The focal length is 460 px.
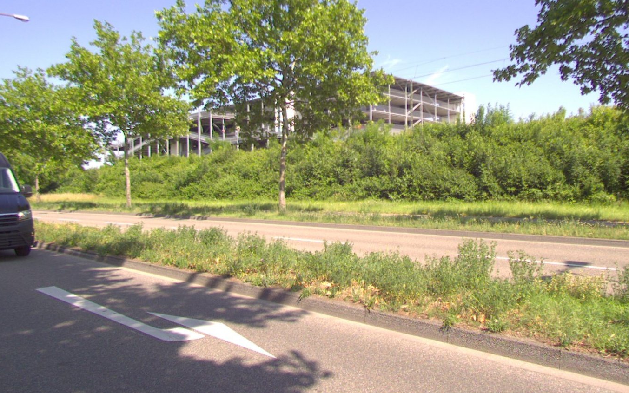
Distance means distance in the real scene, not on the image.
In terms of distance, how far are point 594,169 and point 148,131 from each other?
2676 centimetres

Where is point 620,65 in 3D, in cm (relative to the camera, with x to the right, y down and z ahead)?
(950, -396, 1361)

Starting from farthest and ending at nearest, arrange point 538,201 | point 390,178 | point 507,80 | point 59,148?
point 59,148 → point 390,178 → point 538,201 → point 507,80

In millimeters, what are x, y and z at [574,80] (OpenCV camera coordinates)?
(8641, -3753, 14714)

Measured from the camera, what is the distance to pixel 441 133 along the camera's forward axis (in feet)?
114

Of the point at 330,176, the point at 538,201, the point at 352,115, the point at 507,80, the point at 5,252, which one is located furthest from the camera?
the point at 330,176

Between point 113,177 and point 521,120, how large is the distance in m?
60.6

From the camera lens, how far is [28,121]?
4059cm

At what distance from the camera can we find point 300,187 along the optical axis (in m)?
36.7

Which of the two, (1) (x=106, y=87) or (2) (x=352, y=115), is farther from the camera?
(1) (x=106, y=87)

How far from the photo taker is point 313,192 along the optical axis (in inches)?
1378

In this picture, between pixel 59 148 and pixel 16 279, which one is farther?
pixel 59 148

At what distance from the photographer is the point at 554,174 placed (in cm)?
2314

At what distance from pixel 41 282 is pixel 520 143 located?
82.5ft

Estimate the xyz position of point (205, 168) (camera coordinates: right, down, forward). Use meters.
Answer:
(-11.05, -2.81, 48.51)

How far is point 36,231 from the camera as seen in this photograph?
1514 cm

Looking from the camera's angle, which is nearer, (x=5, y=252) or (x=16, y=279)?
(x=16, y=279)

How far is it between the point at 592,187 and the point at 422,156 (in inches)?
463

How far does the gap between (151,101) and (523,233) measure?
26.2m

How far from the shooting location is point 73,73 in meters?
28.9

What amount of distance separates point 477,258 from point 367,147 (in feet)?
91.2

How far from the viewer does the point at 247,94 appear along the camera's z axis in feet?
76.2

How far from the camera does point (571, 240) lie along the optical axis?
10.7 m
